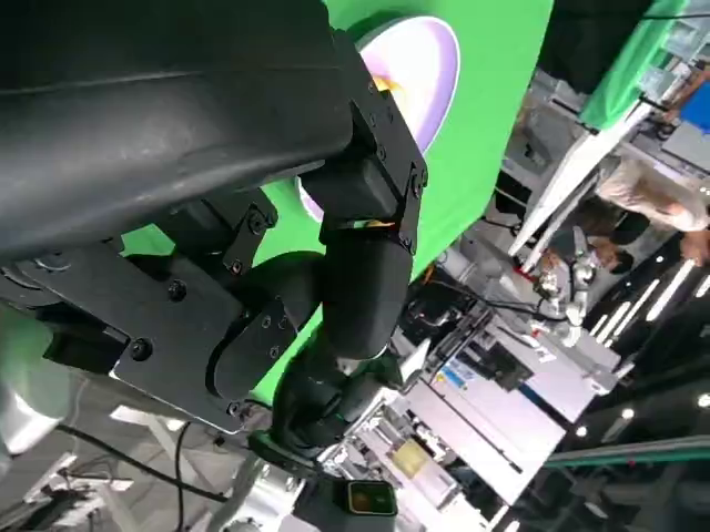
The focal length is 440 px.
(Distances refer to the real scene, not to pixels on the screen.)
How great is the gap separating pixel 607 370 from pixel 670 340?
121.7cm

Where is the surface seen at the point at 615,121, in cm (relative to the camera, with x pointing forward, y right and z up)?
(95.2, 55.9, 32.4)

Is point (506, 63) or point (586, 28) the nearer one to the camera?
point (506, 63)

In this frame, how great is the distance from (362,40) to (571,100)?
83.4cm

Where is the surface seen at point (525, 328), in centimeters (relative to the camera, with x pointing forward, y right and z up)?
(293.5, 110.4, -41.2)

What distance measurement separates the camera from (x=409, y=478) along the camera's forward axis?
114.60 inches

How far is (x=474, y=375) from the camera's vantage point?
129.35 inches

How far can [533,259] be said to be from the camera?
7.976ft

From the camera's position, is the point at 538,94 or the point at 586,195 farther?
the point at 586,195

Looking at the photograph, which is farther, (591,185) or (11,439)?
(591,185)

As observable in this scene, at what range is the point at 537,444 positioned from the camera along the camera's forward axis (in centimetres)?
312.7

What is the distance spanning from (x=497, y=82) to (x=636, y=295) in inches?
163.26

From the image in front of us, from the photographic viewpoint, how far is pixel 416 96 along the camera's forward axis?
1.373ft

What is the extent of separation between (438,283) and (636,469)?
2.313 metres

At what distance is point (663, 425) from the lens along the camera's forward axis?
3.584 metres

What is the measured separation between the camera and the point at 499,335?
3.184m

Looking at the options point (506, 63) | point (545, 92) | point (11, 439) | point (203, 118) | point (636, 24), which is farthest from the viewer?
point (545, 92)

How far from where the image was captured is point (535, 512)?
401.7cm

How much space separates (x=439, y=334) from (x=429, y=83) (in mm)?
2921

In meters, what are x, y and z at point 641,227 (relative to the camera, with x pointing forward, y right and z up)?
(2.915, 1.889, 0.270)

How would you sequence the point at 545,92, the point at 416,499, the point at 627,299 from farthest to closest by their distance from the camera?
the point at 627,299, the point at 416,499, the point at 545,92

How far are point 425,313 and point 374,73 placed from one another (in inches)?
109.89

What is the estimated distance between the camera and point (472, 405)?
10.651 ft
